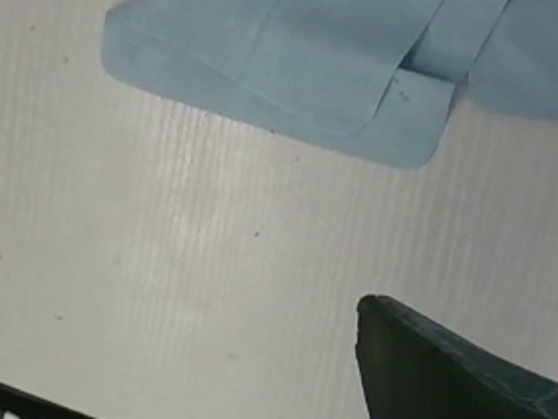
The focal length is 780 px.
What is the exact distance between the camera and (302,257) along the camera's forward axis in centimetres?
30.5

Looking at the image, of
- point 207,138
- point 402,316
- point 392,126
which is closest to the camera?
point 402,316

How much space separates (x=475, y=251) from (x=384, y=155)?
4.6cm

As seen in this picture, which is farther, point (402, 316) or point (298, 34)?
point (298, 34)

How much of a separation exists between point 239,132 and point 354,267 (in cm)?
6.7

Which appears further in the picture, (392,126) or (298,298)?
(298,298)

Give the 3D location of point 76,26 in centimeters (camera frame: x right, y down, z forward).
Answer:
(-8.3, -7.5, 31.1)

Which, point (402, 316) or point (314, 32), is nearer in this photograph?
point (402, 316)

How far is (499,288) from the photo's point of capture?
0.942 feet

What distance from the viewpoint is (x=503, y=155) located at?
0.28 meters

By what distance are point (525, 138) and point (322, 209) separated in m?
0.07

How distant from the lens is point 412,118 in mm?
281

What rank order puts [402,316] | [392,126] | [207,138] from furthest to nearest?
[207,138] → [392,126] → [402,316]

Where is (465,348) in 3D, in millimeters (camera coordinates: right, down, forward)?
(27, 21, 120)

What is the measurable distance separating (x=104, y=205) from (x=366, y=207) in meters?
0.11

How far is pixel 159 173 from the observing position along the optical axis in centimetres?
31.5

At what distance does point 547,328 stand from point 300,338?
0.09 meters

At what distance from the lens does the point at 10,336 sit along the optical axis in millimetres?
355

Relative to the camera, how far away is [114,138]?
31.7 cm

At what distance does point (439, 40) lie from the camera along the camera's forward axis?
10.82 inches

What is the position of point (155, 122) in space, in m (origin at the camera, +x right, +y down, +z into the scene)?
(-0.050, -0.035, 0.311)

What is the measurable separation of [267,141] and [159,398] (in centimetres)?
12.5

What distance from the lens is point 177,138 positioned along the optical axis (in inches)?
12.17
